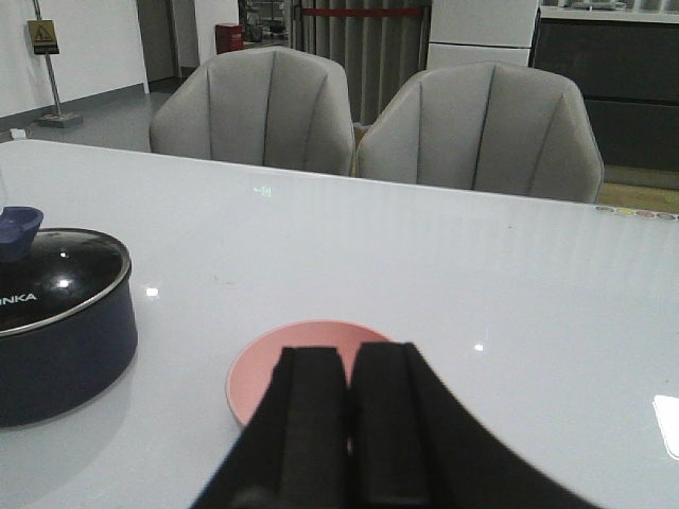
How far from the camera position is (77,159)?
39.04 inches

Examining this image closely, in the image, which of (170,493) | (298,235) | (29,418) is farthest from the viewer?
(298,235)

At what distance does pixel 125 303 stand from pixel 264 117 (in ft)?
2.921

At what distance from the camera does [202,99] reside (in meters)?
1.229

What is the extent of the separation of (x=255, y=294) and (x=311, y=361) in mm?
488

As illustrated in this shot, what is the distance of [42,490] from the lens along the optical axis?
14.03 inches

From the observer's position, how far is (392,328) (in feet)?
1.743

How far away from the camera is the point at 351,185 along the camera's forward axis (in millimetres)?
901

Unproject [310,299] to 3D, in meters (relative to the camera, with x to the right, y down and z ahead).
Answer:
(-0.029, 0.063, 0.575)

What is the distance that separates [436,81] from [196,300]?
31.35 inches

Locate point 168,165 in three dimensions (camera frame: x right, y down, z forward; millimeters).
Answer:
(-312, -141, 971)

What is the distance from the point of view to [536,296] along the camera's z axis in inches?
23.27

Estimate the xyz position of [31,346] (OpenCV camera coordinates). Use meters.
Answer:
(-0.215, 0.073, 0.371)

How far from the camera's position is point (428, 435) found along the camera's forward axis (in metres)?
0.081

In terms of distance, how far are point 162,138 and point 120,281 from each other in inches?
33.29

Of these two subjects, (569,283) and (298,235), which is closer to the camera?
(569,283)

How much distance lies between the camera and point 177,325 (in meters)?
0.528

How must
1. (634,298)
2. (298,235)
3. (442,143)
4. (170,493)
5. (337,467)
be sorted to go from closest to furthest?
(337,467) < (170,493) < (634,298) < (298,235) < (442,143)

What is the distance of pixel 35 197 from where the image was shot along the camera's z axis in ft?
2.703

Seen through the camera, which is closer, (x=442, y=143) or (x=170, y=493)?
(x=170, y=493)

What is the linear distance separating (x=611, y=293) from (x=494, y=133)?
0.600 m

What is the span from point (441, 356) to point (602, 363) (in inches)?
5.84

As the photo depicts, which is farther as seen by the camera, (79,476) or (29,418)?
(29,418)
